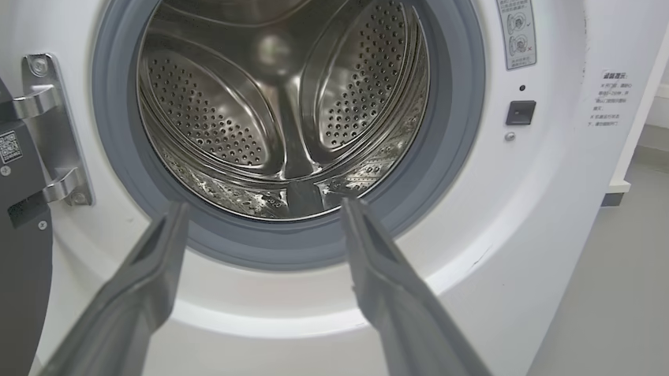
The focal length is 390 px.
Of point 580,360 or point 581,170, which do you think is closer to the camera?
point 581,170

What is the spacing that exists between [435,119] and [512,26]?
0.100 meters

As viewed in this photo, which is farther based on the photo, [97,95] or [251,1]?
[251,1]

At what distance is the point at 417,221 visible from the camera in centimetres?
41.9

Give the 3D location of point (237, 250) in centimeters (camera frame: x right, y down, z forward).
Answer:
(-10.3, 6.7, 40.1)

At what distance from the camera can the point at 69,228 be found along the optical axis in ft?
1.149

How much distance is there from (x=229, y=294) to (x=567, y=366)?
2.027ft

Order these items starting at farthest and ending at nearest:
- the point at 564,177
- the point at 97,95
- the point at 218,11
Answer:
the point at 218,11 → the point at 564,177 → the point at 97,95

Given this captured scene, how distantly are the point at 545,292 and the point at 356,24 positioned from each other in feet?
1.644

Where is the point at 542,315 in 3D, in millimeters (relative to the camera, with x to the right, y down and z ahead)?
(239, 149, 485)

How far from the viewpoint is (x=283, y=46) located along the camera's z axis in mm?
681

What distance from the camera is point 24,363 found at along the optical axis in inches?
10.94

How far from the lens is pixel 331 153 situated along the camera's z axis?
79.4 cm

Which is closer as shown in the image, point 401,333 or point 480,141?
point 401,333

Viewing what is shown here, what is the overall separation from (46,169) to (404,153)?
1.193 ft

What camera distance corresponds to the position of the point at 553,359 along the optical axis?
0.726 meters

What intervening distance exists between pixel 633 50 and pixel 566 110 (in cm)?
6.4

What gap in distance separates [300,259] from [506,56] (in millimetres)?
271

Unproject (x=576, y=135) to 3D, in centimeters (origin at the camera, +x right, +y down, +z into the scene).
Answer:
(21.1, -4.7, 37.1)

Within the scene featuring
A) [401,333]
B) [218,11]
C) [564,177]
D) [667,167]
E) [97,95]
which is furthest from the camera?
[667,167]

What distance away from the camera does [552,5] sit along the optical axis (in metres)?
0.331

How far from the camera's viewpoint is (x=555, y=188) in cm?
39.6

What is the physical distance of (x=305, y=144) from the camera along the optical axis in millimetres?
778
